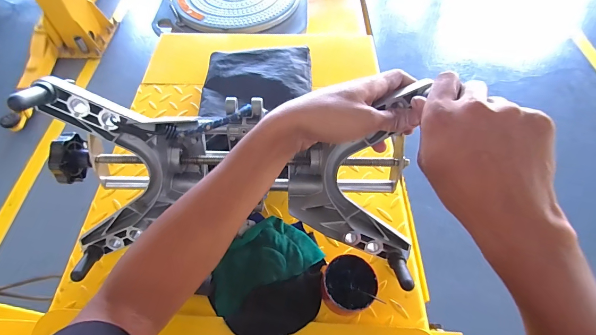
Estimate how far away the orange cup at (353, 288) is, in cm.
40.5
